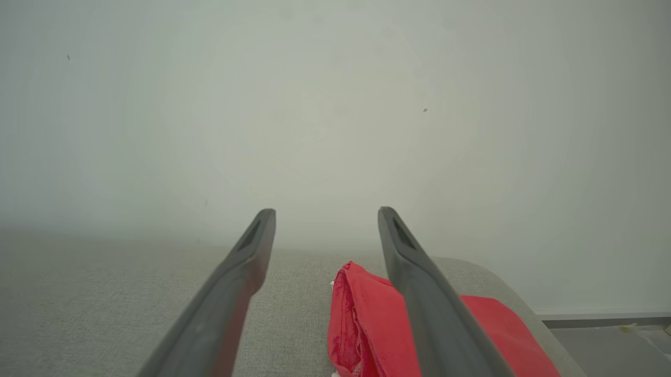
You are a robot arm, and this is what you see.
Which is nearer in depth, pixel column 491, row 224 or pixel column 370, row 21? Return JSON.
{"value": "pixel column 370, row 21"}
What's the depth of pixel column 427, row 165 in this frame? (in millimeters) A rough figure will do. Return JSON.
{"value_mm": 470}
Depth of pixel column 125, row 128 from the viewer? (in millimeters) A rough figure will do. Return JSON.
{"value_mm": 416}
